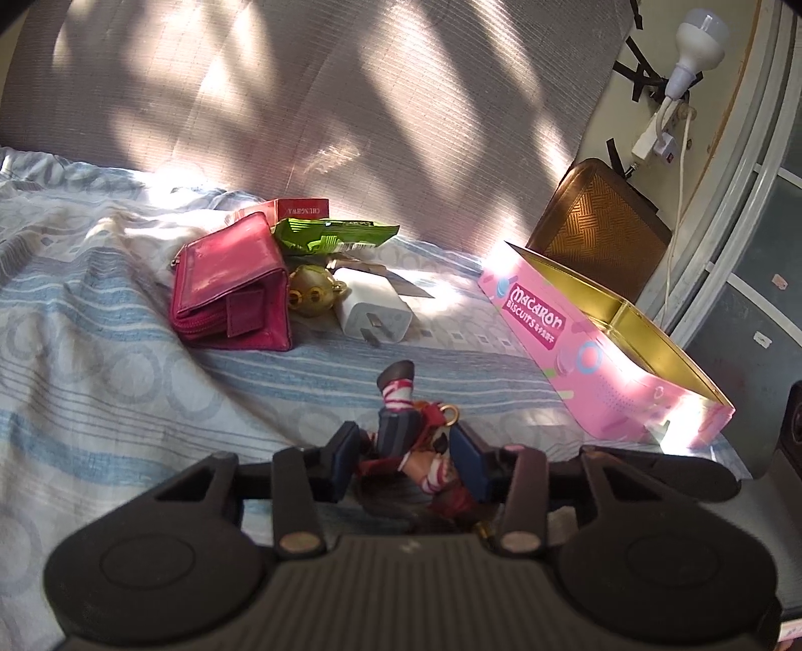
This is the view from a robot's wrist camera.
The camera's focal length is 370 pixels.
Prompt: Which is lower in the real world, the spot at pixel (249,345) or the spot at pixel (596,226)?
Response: The spot at pixel (249,345).

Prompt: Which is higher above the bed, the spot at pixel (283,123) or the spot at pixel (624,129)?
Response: The spot at pixel (624,129).

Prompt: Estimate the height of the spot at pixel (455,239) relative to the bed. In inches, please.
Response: 1.5 in.

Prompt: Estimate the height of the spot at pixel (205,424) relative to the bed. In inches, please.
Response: 0.0 in.

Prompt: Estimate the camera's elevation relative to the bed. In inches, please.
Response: 5.1 in.

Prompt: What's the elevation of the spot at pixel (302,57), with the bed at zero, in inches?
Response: 7.2 in.

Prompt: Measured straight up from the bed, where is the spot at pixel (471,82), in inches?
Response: 9.4 in.

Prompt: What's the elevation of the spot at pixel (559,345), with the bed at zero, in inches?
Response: 1.3 in.

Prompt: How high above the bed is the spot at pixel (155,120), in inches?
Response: 3.0 in.

